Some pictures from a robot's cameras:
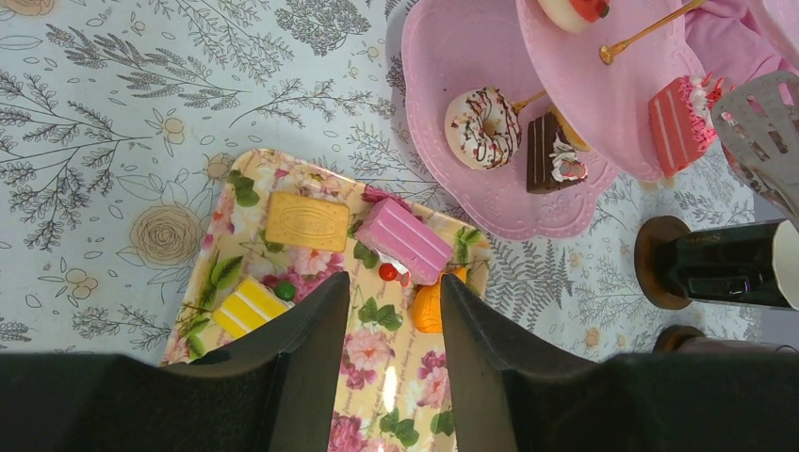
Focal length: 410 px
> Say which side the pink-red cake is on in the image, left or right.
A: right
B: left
A
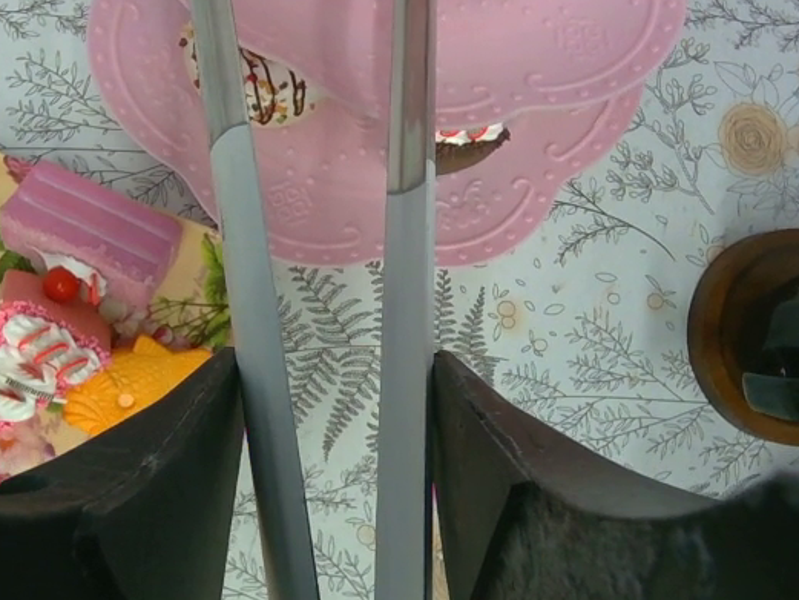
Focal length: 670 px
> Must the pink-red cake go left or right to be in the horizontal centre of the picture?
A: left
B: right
B
